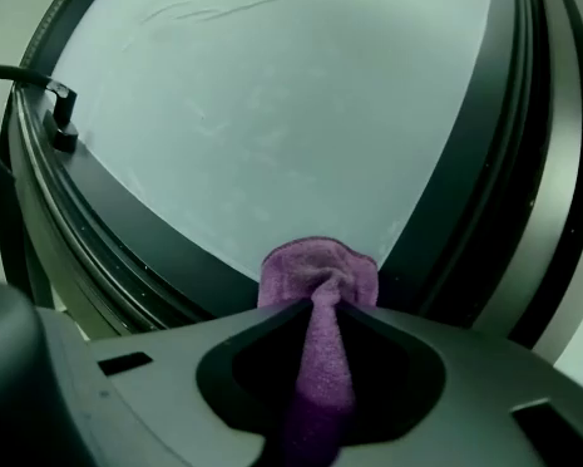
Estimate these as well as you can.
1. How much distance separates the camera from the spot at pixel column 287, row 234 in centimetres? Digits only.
14.1
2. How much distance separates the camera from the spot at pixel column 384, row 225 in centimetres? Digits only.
12.5
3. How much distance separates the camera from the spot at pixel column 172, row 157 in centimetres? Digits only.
14.8
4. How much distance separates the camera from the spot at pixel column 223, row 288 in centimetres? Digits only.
15.5
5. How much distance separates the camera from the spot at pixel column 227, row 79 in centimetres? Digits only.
12.6
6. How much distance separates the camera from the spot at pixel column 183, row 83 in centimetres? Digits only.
13.3
